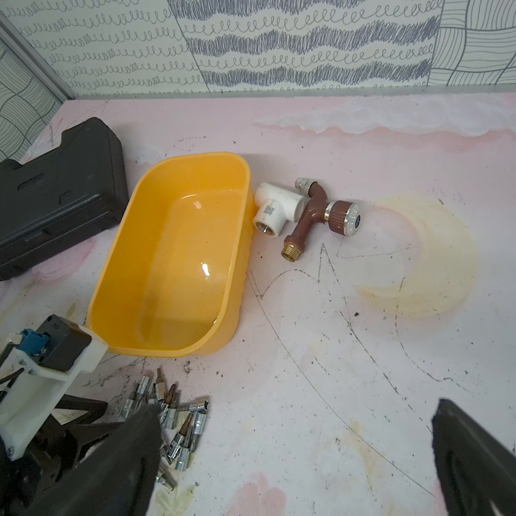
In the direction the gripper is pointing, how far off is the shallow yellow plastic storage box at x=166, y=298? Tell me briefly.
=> Roughly 24.8 cm ahead of the tips.
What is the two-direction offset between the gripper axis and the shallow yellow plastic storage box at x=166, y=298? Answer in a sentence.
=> Move the gripper 16.7 cm to the left and 13.1 cm down.
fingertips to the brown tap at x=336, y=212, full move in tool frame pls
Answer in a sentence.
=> In the end effector's frame, the offset from the fingertips to the brown tap at x=336, y=212 is 4.8 cm to the right, 2.6 cm down and 26.5 cm forward.
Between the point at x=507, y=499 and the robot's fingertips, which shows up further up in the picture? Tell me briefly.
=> The robot's fingertips are further up in the picture.
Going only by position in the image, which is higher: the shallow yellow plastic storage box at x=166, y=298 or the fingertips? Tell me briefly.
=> In the image, the shallow yellow plastic storage box at x=166, y=298 appears higher than the fingertips.
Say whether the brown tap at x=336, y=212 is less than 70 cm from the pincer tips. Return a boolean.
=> true
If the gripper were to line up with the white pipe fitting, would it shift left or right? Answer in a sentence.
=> It's left for the white pipe fitting.
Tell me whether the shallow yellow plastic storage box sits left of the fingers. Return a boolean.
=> true
